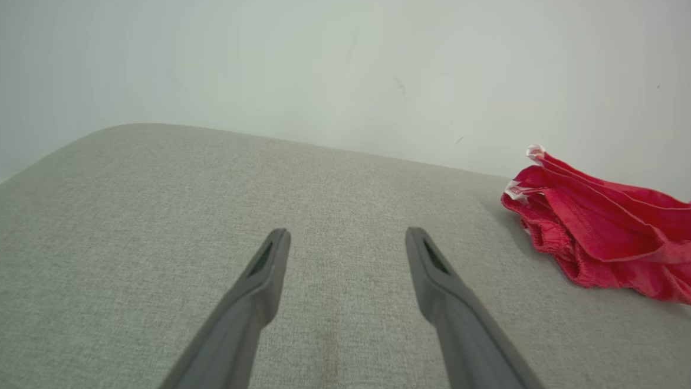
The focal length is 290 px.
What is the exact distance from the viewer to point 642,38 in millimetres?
514

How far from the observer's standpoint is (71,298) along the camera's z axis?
0.163 metres

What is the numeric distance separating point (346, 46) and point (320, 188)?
318mm

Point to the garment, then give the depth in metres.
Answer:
(605, 236), 0.239 metres

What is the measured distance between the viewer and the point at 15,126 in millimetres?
557

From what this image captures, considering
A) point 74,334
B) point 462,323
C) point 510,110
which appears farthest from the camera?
point 510,110

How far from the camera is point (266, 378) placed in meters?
0.151

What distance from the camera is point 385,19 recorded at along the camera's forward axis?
0.482 m

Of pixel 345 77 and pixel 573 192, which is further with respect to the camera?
pixel 345 77

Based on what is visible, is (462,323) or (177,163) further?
(177,163)

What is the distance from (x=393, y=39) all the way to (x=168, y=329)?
51.7 cm

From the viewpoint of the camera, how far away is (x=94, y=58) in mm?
499

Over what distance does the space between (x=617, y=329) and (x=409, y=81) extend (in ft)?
1.494

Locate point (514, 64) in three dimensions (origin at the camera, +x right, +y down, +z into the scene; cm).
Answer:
(31.0, -24.1, 52.9)

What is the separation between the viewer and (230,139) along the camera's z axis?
0.393 m

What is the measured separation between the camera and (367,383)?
6.24 inches

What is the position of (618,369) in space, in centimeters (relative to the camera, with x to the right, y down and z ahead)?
(19.0, 12.2, 19.4)

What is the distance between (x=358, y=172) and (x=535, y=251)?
0.200m
